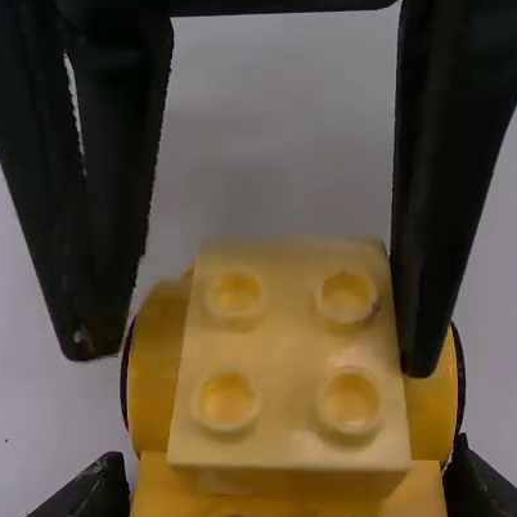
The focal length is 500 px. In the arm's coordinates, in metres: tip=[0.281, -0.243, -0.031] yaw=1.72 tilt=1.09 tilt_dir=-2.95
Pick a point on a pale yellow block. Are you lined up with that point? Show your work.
Pale yellow block: pixel (288, 421)
Where the gripper would land, going straight down: (276, 482)
Gap right in the image ≈ 0.005 m
Gap up in the image ≈ -0.002 m
Image right, in the arm's axes = (cos(yaw), sin(yaw)) = (cos(1.72), sin(1.72)) = (-0.149, 0.989)
Image up, in the arm's axes = (-sin(yaw), cos(yaw)) = (-0.989, -0.149)
Move = gap right × image right + gap up × image up = 0.005 × (-0.149, 0.989) + (-0.002) × (-0.989, -0.149) = (0.001, 0.005) m
New position = tip + move = (0.281, -0.243) + (0.001, 0.005) = (0.282, -0.238) m
Length of the move = √(0.001² + 0.005²) = 0.005 m
Lined up (within 0.02 m)? 0.005 < 0.02, so yes
